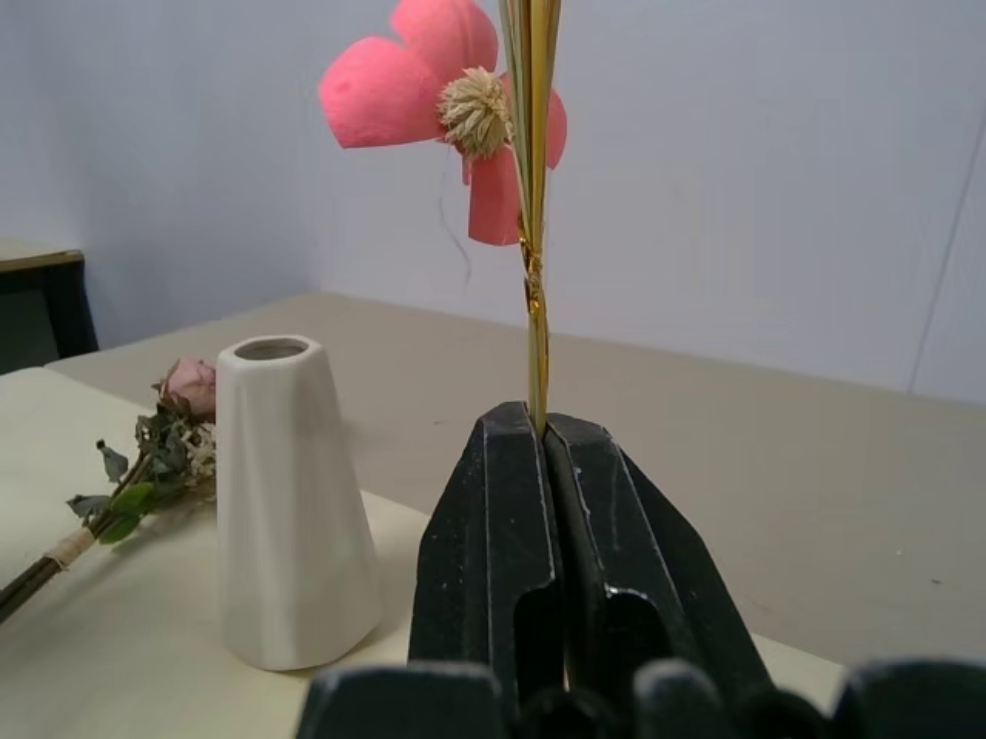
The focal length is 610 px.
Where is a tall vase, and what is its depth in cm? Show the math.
Position in the image: (299, 585)
Edge pixels: (278, 336), (306, 665)
Size in pixels = √((306 − 278)² + (665 − 336)²) = 330 px
Real size ≈ 14.7 cm
Depth = focal length × real size / size in pixels = 610 × 14.7 / 330 = 27.2 cm
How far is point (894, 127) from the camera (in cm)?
52.7
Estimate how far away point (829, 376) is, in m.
0.612
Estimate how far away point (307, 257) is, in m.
0.908
